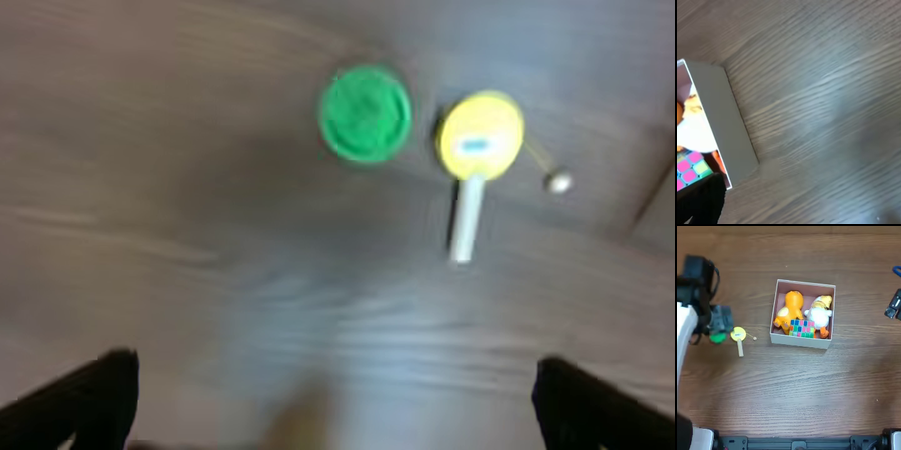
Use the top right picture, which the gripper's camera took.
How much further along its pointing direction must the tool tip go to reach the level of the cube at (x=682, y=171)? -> 176 mm
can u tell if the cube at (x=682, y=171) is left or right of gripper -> Left
